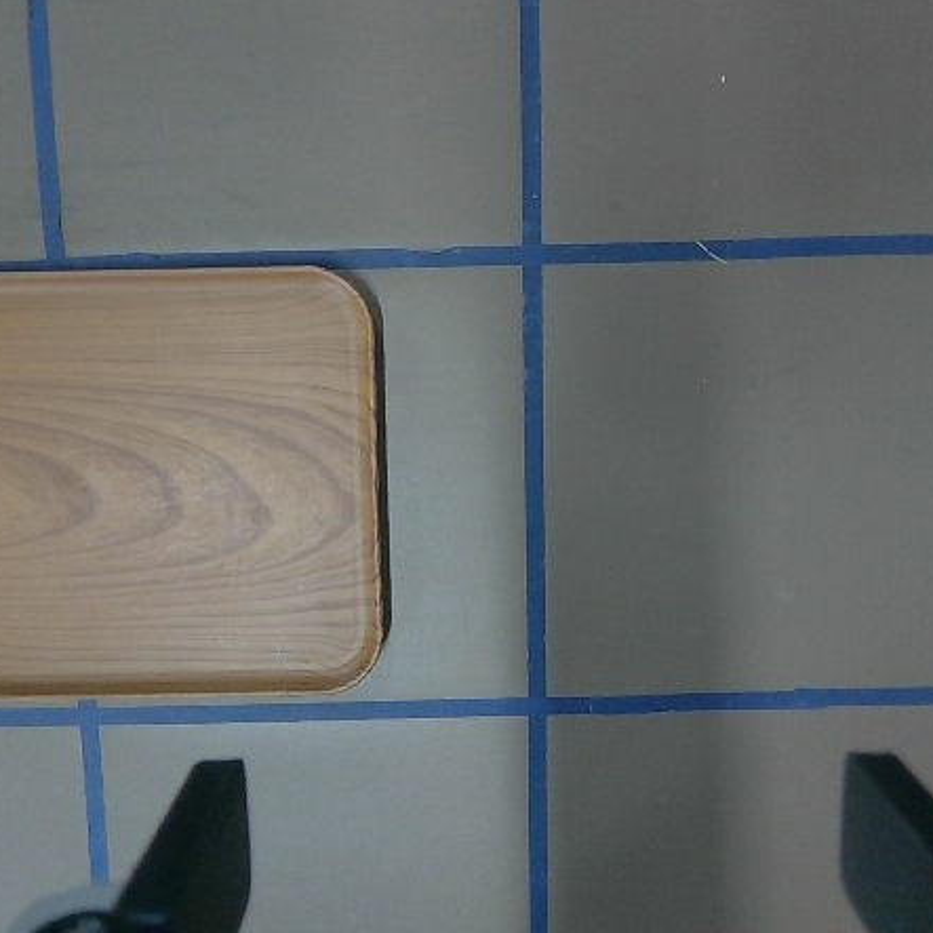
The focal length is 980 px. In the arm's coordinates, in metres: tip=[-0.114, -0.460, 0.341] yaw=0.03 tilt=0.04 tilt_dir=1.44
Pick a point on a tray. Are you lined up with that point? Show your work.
Tray: pixel (66, 481)
Spot straight below the gripper: (488, 488)
Offset right in the picture ≈ -0.221 m
Offset up in the picture ≈ 0.010 m
Picture right, in the arm's axes = (cos(yaw), sin(yaw)) = (cos(0.03), sin(0.03)) = (1.000, 0.030)
Picture up, in the arm's axes = (-sin(yaw), cos(yaw)) = (-0.030, 1.000)
Move = offset right · picture right + offset up · picture up = -0.221 · (1.000, 0.030) + 0.010 · (-0.030, 1.000) = (-0.221, 0.003) m
New position = tip + move = (-0.114, -0.460) + (-0.221, 0.003) = (-0.335, -0.457) m
Distance to move = √((-0.221)² + 0.003²) = 0.221 m
Lined up (within 0.02 m)? 0.221 ≥ 0.02, so no
